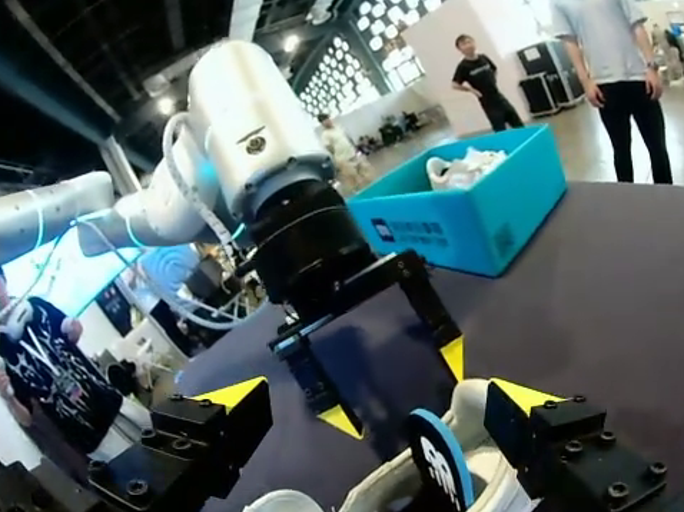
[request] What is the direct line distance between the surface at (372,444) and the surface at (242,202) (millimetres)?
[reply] about 270 millimetres
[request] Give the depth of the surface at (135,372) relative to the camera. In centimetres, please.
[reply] about 297.3 centimetres
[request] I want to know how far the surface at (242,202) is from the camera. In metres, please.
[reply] about 0.209 metres
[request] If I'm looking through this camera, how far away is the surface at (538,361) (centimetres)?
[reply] about 24.6 centimetres
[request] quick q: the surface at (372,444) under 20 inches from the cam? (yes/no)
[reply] yes
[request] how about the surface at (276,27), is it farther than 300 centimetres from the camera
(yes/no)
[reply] yes
